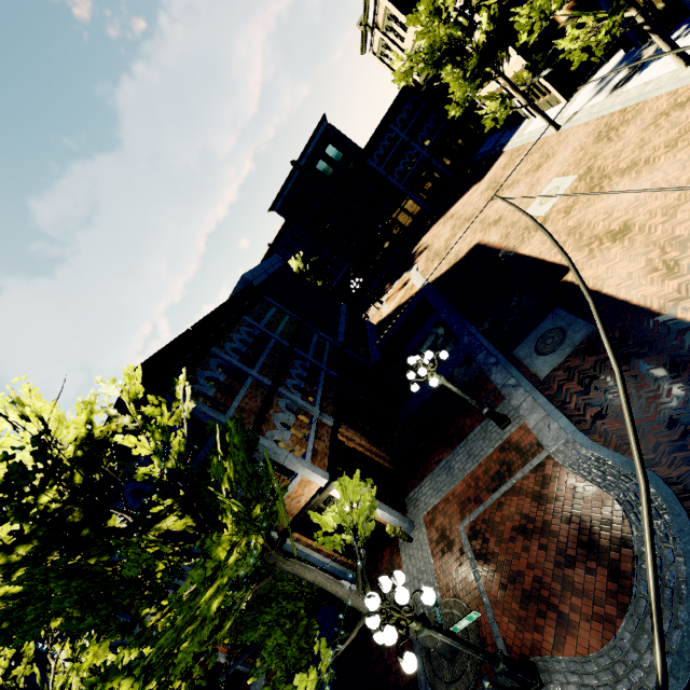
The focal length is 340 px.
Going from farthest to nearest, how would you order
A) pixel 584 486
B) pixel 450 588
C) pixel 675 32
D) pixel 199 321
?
pixel 675 32
pixel 199 321
pixel 450 588
pixel 584 486

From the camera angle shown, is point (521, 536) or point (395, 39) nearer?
point (521, 536)

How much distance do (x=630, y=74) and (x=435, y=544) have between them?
72.5ft

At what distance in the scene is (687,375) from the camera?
7.02 metres

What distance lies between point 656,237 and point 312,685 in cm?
1327

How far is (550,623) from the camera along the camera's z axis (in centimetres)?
655

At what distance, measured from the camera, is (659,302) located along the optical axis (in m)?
8.47

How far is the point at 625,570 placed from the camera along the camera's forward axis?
6094 millimetres

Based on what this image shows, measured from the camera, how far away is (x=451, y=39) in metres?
17.3

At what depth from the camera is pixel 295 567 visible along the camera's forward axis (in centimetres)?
716

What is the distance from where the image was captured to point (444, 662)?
7.82m

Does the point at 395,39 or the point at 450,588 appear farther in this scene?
the point at 395,39

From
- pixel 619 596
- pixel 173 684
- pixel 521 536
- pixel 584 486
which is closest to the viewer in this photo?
pixel 173 684

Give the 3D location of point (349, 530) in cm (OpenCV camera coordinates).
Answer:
(11, 413, 766)

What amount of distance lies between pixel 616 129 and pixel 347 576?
20870mm

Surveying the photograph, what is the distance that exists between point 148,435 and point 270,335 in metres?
9.57

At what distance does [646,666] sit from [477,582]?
3444 mm

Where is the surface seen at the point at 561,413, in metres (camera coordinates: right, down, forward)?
(5.57, 1.76, 8.89)

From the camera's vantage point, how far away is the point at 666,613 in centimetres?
534

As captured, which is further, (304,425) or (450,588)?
(304,425)

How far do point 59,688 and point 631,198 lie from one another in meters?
20.9

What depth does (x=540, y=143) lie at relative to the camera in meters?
21.3

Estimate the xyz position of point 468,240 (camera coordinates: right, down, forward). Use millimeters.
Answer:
(8096, -6823, 22625)
